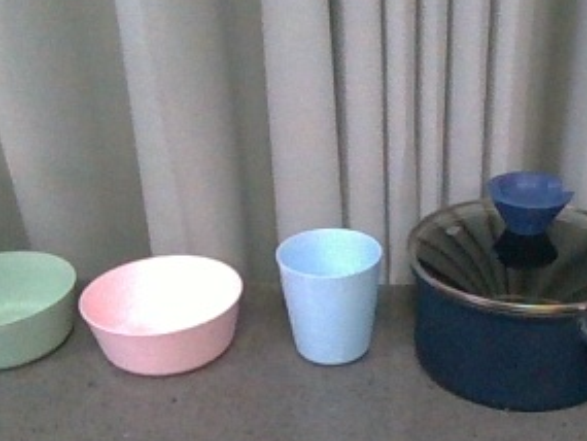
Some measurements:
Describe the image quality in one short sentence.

The image is slightly grainy and soft, but the objects are easy to make out.

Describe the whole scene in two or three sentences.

A green bowl, a pink bowl, a light blue cup and a dark blue pot with a glass lid stand in a row on a grey surface. A small dark blue cup-like item sits on top of the pot's lid. Pale grey curtains hang behind them.

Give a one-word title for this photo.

Kitchenware

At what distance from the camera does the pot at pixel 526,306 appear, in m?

0.502

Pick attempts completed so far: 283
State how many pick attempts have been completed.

283 pick attempts

